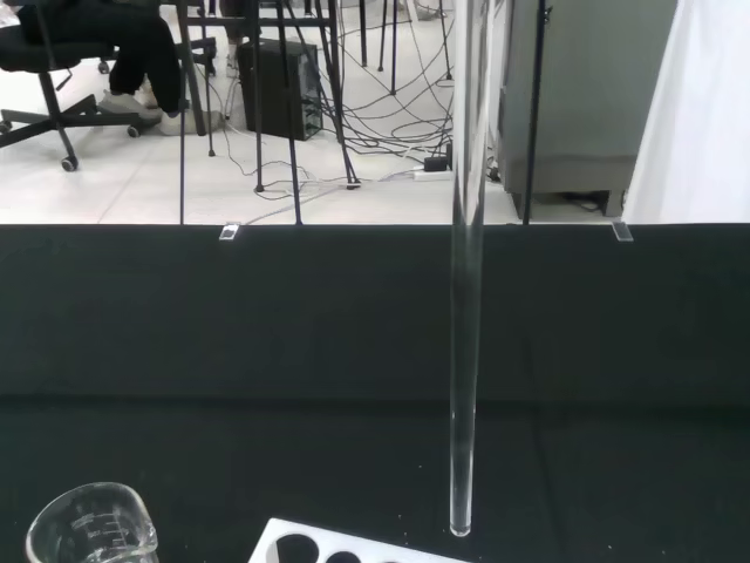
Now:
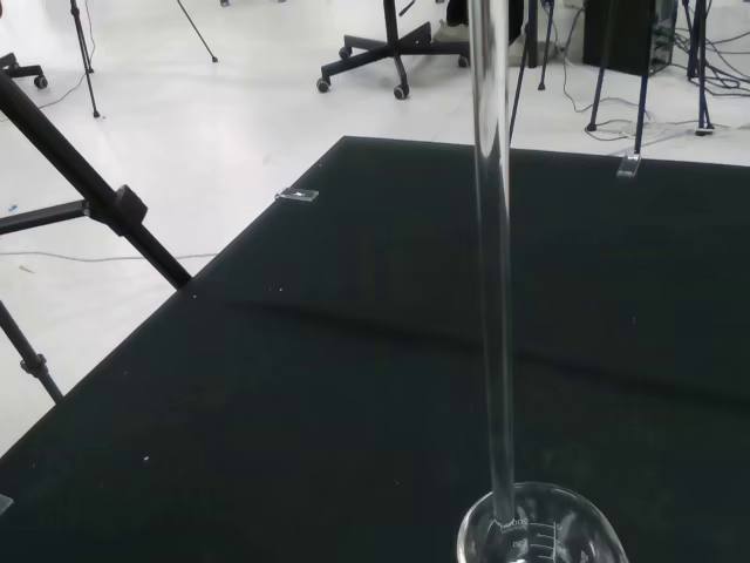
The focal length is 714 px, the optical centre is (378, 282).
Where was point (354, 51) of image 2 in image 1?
[14, 125]
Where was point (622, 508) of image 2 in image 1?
[198, 496]
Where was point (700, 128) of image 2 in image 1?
[349, 183]
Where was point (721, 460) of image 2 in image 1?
[271, 445]
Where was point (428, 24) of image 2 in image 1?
[92, 96]
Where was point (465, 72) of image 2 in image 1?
[136, 141]
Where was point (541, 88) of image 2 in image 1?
[212, 154]
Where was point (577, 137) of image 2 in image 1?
[247, 198]
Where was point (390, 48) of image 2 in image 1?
[53, 121]
